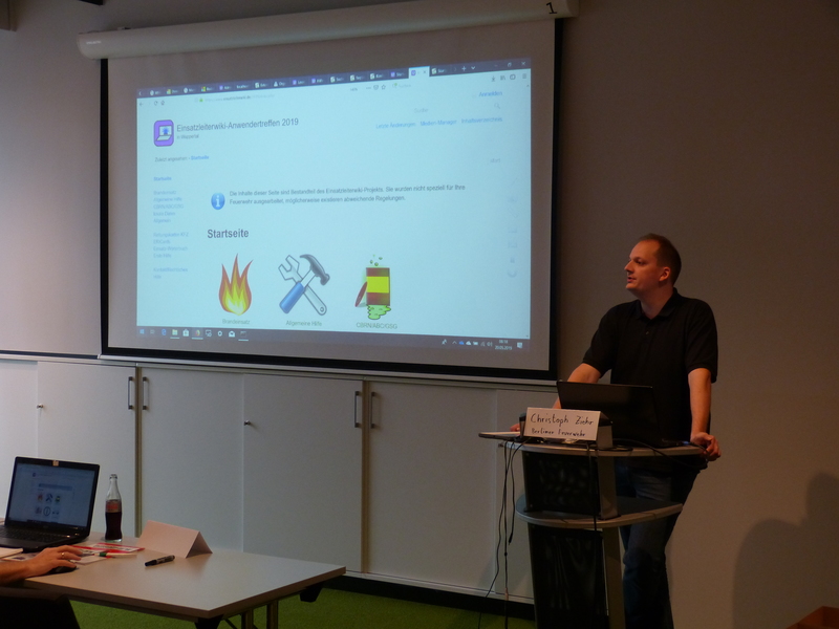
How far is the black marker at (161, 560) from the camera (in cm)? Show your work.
Opposite edges: (144, 564), (175, 557)
True size across the line of sight ≈ 10.8 cm
Size in the image = √((175 − 144)² + (564 − 557)²) = 32 px
Focal length ≈ 1360 px
Depth = focal length × true size / size in the image = 1360 × 10.8 / 32 = 459.0 cm
